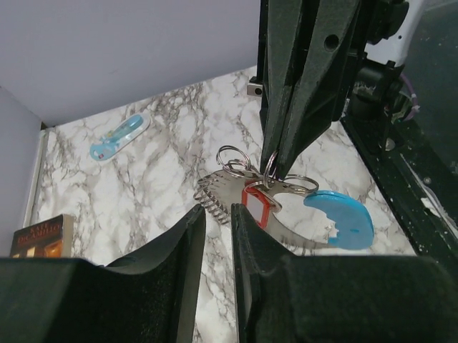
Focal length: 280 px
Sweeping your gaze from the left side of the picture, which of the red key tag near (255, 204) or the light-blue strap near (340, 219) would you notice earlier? the red key tag
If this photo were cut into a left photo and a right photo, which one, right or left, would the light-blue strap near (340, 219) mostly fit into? right
